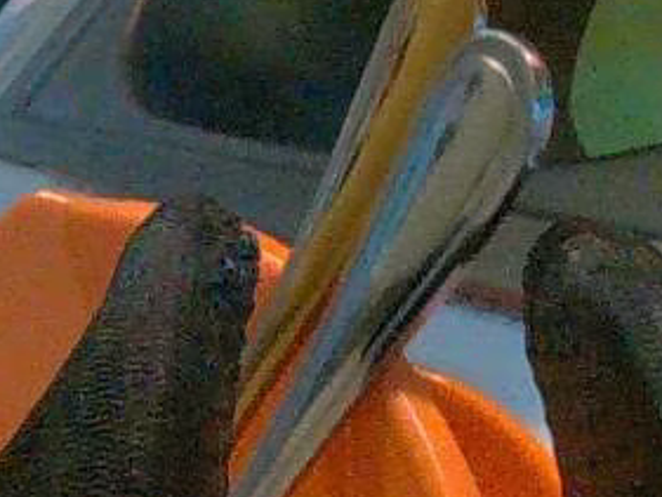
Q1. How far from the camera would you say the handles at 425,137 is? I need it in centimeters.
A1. 10.5 centimeters

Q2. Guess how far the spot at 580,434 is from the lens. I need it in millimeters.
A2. 86 millimeters

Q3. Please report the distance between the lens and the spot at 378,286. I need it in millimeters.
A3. 108 millimeters

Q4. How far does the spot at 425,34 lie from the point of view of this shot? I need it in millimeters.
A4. 108 millimeters

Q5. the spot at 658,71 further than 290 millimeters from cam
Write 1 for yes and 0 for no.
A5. 1

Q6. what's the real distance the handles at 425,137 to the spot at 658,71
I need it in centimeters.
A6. 33.5 centimeters

